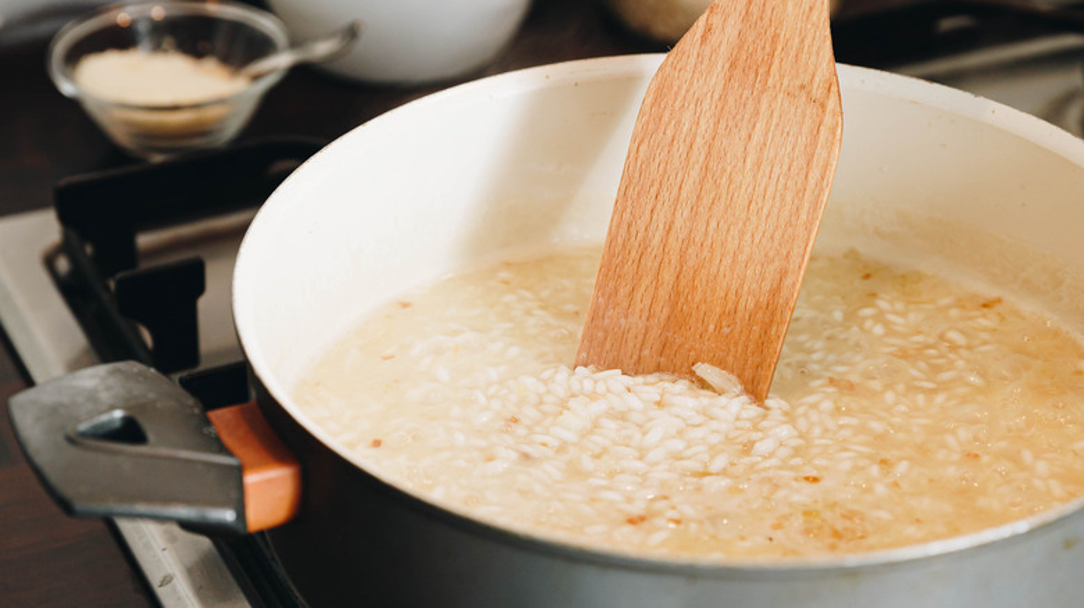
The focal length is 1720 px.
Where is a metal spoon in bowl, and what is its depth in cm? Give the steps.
Pixel: (305, 53)
Edge pixels: (239, 75), (360, 32)
Size in pixels = √((360 − 239)² + (75 − 32)²) = 128 px
True size ≈ 6.0 cm
Distance from the camera = focal length × true size ÷ size in pixels = 1720 × 6.0 ÷ 128 = 80.6 cm
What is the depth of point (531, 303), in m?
0.68
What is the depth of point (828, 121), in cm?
58.5
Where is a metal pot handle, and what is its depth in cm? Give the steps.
Pixel: (153, 453)
Edge pixels: (11, 411), (298, 492)
Size in pixels = √((298 − 11)² + (492 − 411)²) = 298 px
True size ≈ 7.6 cm
Distance from the camera = focal length × true size ÷ size in pixels = 1720 × 7.6 ÷ 298 = 43.9 cm
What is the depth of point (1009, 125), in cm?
62.9
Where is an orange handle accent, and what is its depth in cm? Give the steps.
Pixel: (260, 465)
Edge pixels: (235, 406), (285, 522)
Size in pixels = √((285 − 235)² + (522 − 406)²) = 126 px
True size ≈ 3.4 cm
Distance from the camera = focal length × true size ÷ size in pixels = 1720 × 3.4 ÷ 126 = 46.4 cm
